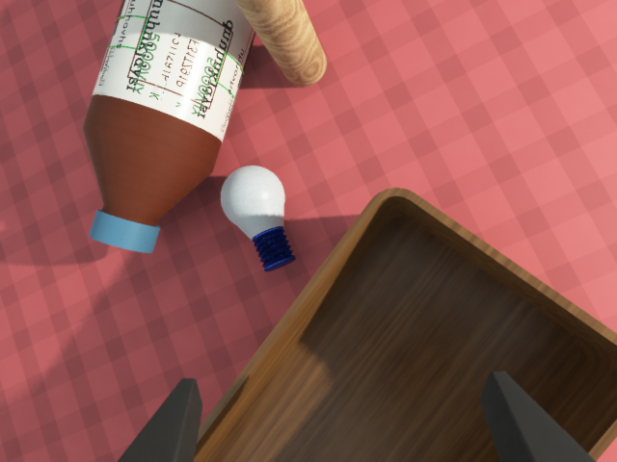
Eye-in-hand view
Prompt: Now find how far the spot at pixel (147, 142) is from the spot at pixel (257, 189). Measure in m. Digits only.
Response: 0.051

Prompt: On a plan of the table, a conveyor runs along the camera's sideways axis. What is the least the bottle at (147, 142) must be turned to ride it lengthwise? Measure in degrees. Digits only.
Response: 72

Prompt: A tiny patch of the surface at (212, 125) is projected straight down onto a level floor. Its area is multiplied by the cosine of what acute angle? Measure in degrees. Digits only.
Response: 81

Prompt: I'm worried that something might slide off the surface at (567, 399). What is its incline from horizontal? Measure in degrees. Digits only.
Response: 90

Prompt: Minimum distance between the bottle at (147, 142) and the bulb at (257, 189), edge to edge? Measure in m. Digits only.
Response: 0.008

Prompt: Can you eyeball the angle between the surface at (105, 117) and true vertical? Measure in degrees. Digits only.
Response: 82

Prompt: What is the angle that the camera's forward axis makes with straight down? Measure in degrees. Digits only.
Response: 14

